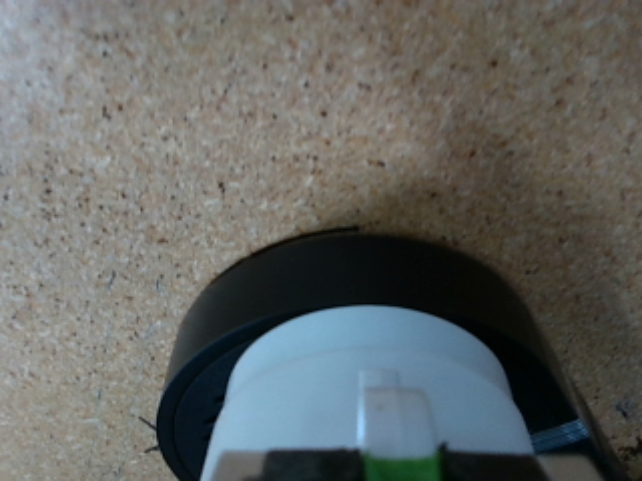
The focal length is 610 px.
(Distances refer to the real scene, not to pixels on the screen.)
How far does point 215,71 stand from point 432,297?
75 mm

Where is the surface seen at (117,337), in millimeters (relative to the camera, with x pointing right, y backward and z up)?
(-69, -198, -32)

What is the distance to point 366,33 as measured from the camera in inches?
5.40

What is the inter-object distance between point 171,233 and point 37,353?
72 millimetres

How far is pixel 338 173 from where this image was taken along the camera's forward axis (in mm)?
160

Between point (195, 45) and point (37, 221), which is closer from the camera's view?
point (195, 45)

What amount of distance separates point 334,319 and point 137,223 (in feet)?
0.214

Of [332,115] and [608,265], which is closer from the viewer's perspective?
[332,115]

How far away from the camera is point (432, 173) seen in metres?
0.160

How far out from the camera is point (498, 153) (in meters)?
0.156

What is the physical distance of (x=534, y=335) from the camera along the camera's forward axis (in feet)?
0.549

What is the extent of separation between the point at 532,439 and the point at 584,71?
0.346 feet

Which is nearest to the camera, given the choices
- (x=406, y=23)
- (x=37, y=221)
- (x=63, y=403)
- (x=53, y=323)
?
(x=406, y=23)

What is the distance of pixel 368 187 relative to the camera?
16.2cm

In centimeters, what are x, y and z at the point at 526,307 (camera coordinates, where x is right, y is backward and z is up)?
(5.7, -17.9, -2.0)

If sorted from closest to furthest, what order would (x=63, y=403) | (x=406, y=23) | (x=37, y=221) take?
(x=406, y=23)
(x=37, y=221)
(x=63, y=403)

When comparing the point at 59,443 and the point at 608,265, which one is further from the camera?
the point at 59,443

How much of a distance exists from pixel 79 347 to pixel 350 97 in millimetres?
123

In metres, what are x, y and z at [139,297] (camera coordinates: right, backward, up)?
(-0.058, -0.187, -0.018)

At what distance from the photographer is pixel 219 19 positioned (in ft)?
0.443

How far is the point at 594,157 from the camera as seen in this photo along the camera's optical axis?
15.7 cm

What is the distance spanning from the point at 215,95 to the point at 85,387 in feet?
0.404

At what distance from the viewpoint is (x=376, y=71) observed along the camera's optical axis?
0.468 feet
